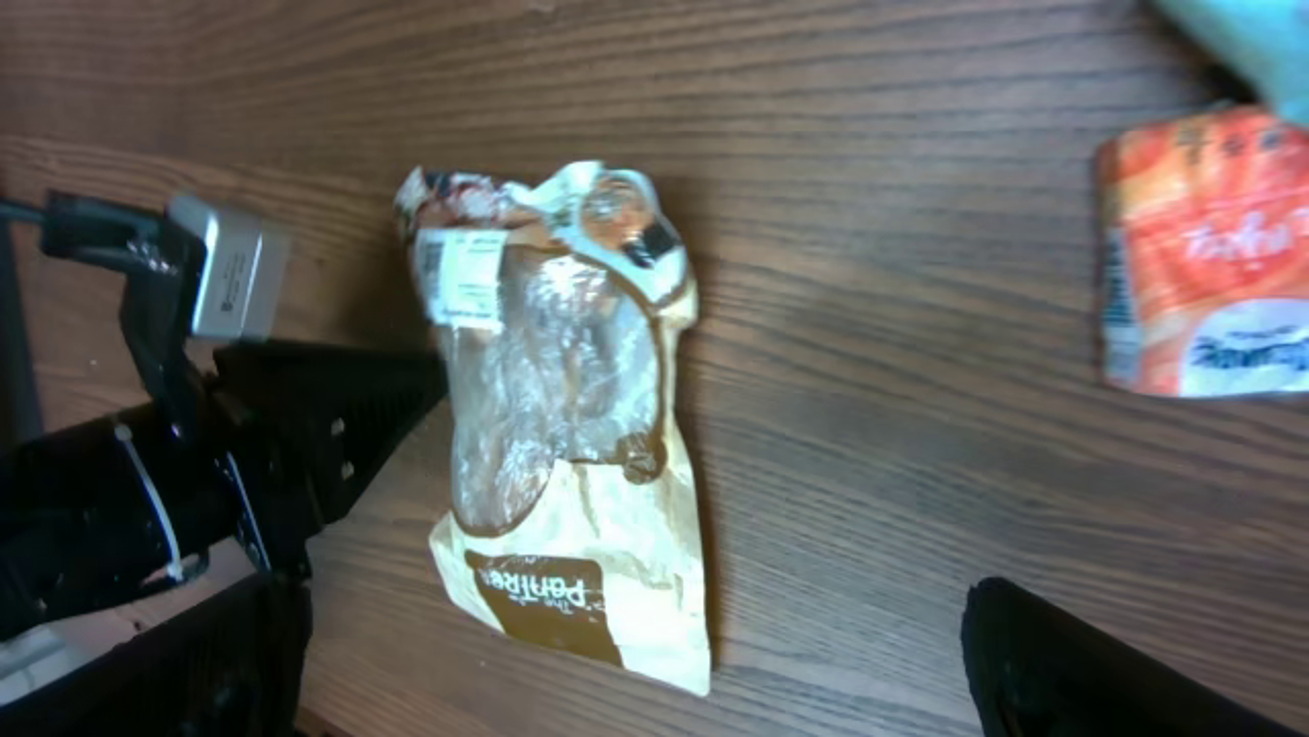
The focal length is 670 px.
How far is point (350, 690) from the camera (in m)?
0.415
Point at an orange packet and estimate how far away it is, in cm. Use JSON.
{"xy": [1207, 172], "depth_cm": 17.3}
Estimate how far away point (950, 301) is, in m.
0.228
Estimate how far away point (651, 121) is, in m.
0.261
